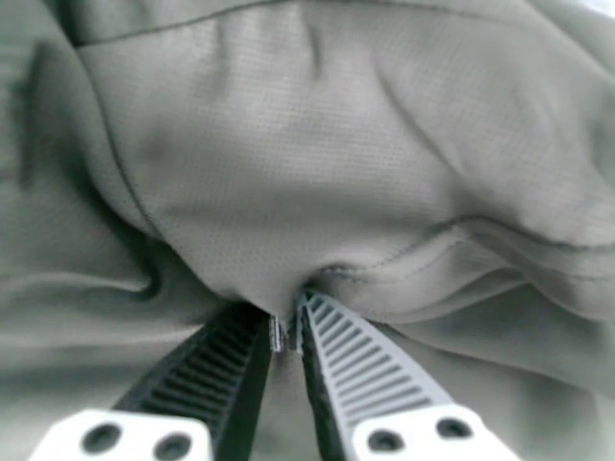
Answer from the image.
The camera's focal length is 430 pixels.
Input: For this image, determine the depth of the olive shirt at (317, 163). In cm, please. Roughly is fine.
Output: 11
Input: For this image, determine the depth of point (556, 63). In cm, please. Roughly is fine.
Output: 11
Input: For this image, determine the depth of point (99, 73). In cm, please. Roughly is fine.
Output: 11
